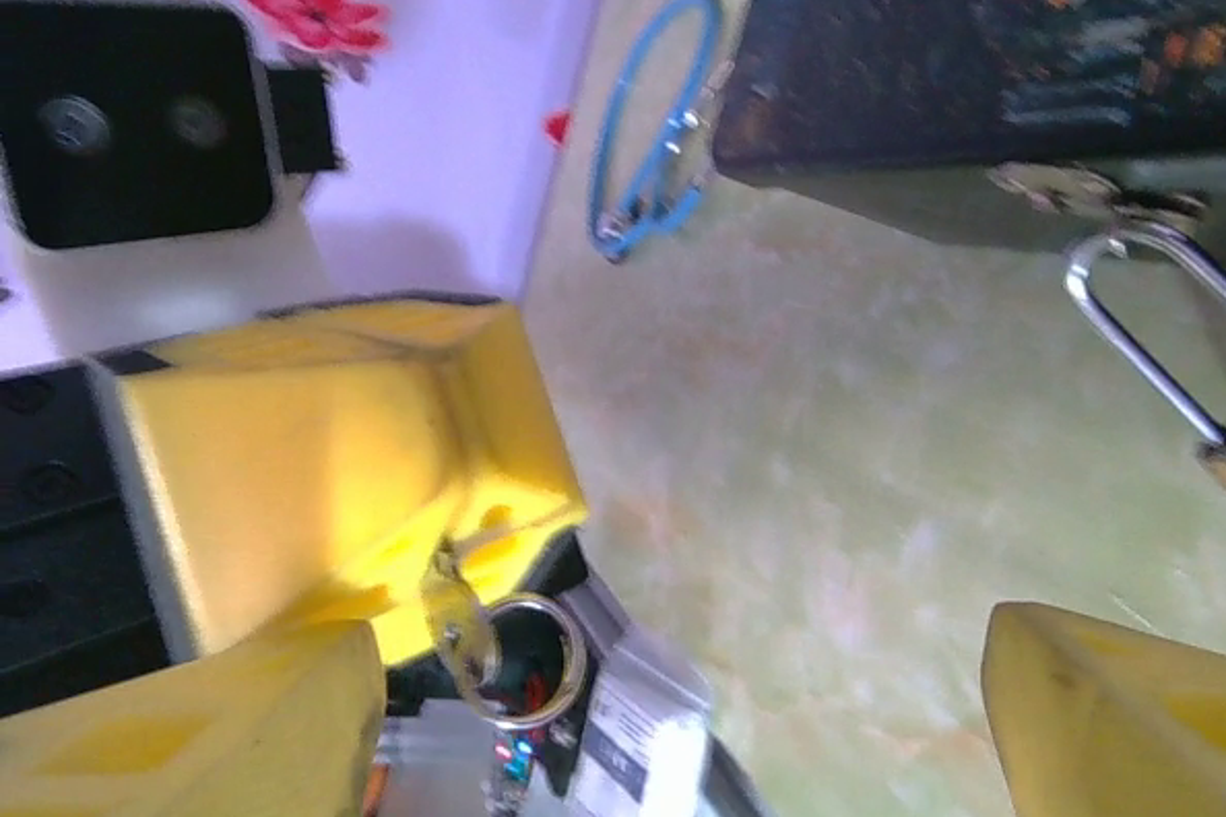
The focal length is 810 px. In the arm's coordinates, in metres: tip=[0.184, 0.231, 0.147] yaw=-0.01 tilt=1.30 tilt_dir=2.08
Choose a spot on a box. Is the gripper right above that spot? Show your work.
Box: pixel (1074, 25)
Spot straight below the gripper: (681, 650)
Error right in the image ≈ 0.045 m
Error up in the image ≈ 0.088 m
Image right, in the arm's axes = (cos(yaw), sin(yaw)) = (cos(-0.01), sin(-0.01)) = (1.000, -0.010)
Image up, in the arm's axes = (-sin(yaw), cos(yaw)) = (0.010, 1.000)
Move = error right · image right + error up · image up = 0.045 · (1.000, -0.010) + 0.088 · (0.010, 1.000) = (0.046, 0.088) m
New position = tip + move = (0.184, 0.231) + (0.046, 0.088) = (0.230, 0.319) m
Distance to move = √(0.046² + 0.088²) = 0.099 m
Lined up (within 0.02 m)? 0.099 ≥ 0.02, so no
